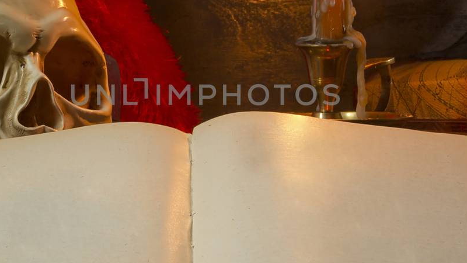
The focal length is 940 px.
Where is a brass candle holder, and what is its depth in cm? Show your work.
Pixel: (326, 72)
Endpoints: (323, 40), (330, 118)
Size in the image = √((330 − 323)² + (118 − 40)²) = 78 px
Actual size ≈ 5.5 cm
Distance = focal length × actual size / size in the image = 940 × 5.5 / 78 = 66.3 cm
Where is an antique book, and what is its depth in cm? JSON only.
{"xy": [187, 256], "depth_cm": 39.1}
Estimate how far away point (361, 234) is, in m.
0.392
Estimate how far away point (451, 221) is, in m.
0.404
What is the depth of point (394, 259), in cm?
38.3
